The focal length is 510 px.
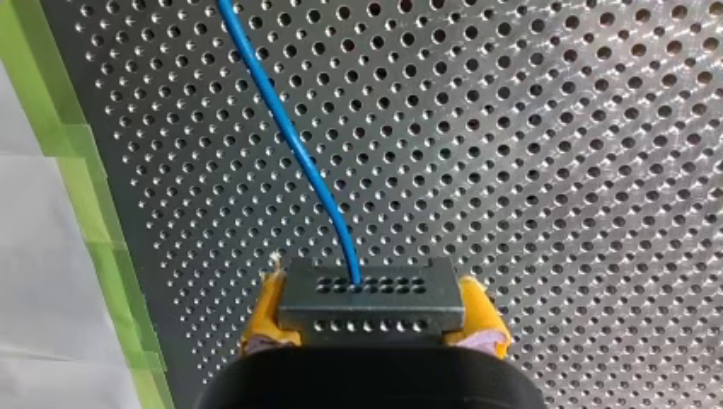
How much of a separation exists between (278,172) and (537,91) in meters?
0.196

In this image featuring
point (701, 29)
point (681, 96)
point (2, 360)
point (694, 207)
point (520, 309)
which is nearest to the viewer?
point (701, 29)

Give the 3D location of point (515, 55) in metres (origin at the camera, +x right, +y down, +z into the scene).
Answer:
(0.097, -0.105, 0.329)

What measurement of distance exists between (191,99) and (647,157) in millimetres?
322

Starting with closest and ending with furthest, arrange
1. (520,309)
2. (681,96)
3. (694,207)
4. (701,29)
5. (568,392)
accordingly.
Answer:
(701,29) < (681,96) < (694,207) < (520,309) < (568,392)

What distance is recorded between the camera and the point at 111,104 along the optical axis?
0.390 m

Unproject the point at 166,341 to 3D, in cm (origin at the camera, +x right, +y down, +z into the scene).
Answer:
(-19.3, 12.0, 50.5)

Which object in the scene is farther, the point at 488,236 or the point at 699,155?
the point at 488,236

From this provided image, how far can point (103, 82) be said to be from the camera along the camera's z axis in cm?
38.7

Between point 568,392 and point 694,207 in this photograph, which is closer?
point 694,207

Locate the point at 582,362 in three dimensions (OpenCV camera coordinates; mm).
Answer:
(186, 122, 439)

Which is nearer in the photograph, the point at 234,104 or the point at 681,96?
the point at 681,96

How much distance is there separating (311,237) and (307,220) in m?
0.015

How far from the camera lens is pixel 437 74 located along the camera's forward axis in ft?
1.124

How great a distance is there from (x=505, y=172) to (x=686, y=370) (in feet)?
0.772

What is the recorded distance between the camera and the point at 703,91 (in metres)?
0.322

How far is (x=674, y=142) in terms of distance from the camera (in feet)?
1.117

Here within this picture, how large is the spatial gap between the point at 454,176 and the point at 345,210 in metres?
0.090

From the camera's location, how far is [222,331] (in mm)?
486

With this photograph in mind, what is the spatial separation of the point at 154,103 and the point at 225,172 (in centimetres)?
7.2

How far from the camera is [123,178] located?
421mm

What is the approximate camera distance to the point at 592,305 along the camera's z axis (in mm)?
411

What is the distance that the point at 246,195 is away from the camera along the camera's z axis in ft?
1.346
